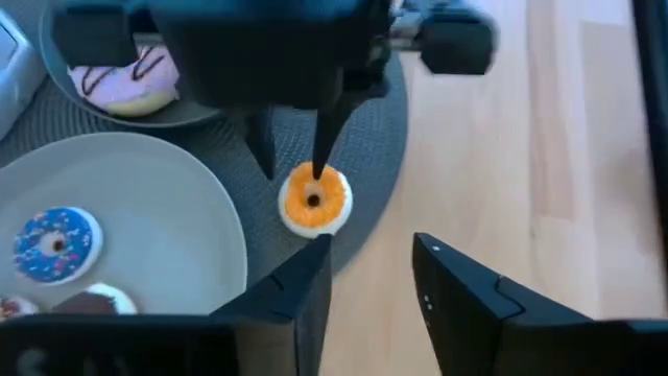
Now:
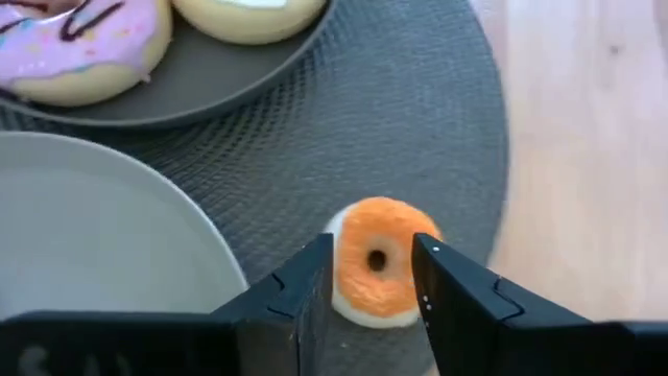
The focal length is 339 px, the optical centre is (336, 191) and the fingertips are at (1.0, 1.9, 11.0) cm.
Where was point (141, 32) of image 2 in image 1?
[173, 73]
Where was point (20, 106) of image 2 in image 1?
[107, 116]
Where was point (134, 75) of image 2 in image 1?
[171, 97]
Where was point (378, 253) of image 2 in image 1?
[314, 196]
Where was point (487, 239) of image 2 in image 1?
[387, 189]
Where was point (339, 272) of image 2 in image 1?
[286, 204]
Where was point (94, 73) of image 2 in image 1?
[150, 97]
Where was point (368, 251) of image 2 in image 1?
[308, 195]
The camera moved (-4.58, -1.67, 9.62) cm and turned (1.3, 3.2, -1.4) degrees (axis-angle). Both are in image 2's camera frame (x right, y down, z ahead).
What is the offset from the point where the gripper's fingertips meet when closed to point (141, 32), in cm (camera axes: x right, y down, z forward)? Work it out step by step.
Same point in image 1: (173, 73)
Lens distortion: small
Corrected for the turn = (173, 73) rotated by (-1.3, -3.2, 1.4) degrees = (153, 74)
Shift in y = 74 - 32 = 42 px
Pixels from centre = 74 - 191 = -117 px
Depth = (focal length · move down - pixels from centre · move ahead) / shift = (339 · (-1.67) - (-117) · 9.62) / 42 = (-566.13 - (-1125.54)) / 42 = 559.41 / 42 = 13.3 cm
Right of the camera = (x - centre x) · depth / focal length = (141 - 336) · 13.3 / 339 = -7.7 cm
Down from the camera = (y - centre y) · depth / focal length = (32 - 191) · 13.3 / 339 = -6.2 cm
Offset = (right, down, depth) - fingertips = (-7.7, -6.2, 13.3) - (1.0, 1.9, 11.0) = (-8.7, -8.1, 2.3) cm
Would closing now pinch that exact spot? no
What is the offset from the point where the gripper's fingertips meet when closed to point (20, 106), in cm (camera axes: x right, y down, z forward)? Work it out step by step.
Same point in image 1: (107, 116)
Lens distortion: small
Corrected for the turn = (107, 116) rotated by (-1.3, -3.2, 1.4) degrees = (82, 115)
Shift in x = 82 - 20 = 62 px
Pixels from centre = 82 - 336 = -254 px
Depth = (focal length · move right - pixels from centre · move ahead) / shift = (339 · (-4.58) - (-254) · 9.62) / 62 = (-1552.62 - (-2443.48)) / 62 = 890.86 / 62 = 14.4 cm
Right of the camera ≈ -13.6 cm
Down from the camera ≈ -3.7 cm
Offset = (right, down, depth) - fingertips = (-13.6, -3.7, 14.4) - (1.0, 1.9, 11.0) = (-14.6, -5.6, 3.4) cm
Would closing now pinch that exact spot? no
